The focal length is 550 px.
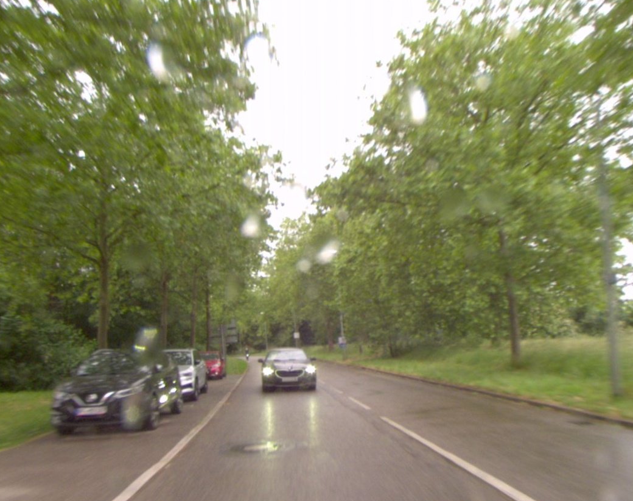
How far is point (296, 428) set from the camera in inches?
418

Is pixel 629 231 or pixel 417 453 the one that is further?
pixel 629 231

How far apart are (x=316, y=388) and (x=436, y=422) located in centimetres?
921

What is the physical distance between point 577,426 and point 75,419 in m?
8.79

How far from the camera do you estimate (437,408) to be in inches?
501

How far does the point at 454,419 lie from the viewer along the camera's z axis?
10995 mm

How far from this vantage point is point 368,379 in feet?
74.8

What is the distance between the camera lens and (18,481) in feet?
21.9

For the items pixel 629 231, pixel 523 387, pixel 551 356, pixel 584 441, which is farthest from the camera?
pixel 629 231

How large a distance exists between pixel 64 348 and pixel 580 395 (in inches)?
896

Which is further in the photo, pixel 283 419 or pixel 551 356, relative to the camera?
pixel 551 356

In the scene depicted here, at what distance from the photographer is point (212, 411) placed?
1363 centimetres

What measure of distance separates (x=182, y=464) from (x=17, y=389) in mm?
16716

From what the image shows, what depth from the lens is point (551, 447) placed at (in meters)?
7.94

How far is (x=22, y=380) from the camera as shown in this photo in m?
21.2

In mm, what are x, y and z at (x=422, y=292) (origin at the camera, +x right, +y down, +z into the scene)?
(5667, 2361, 29983)

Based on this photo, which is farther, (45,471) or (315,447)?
(315,447)

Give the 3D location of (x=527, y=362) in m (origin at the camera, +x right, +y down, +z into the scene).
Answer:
(7.04, 3.79, 18.25)

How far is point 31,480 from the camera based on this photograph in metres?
6.67

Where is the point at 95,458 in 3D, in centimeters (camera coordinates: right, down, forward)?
(-344, 321, 812)

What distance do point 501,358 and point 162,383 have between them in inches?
589

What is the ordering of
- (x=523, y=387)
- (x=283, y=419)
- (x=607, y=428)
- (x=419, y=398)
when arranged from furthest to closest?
1. (x=419, y=398)
2. (x=523, y=387)
3. (x=283, y=419)
4. (x=607, y=428)

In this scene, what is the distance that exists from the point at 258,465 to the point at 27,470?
3276mm
